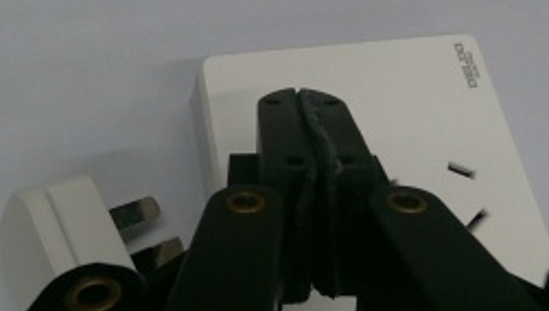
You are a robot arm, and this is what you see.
closer one? pixel 95,75 / the white plug at 64,220
A. the white plug at 64,220
B. pixel 95,75
A
how far the power strip at 425,112 from the white plug at 64,220
A. 1.1 centimetres
B. 9.4 centimetres
C. 2.2 centimetres
D. 4.6 centimetres
B
Identify whichever of pixel 390,206 and pixel 482,128 lies farther from the camera.
A. pixel 482,128
B. pixel 390,206
A
Of pixel 346,222 and the power strip at 425,112, which one is farther from the camera?
A. the power strip at 425,112
B. pixel 346,222
A
How far does the camera sit from pixel 103,9?
A. 44.4 centimetres
B. 14.8 centimetres
C. 25.6 centimetres
B
Less than 31 centimetres from the camera: is that where pixel 392,79 is?
A. No
B. Yes
B
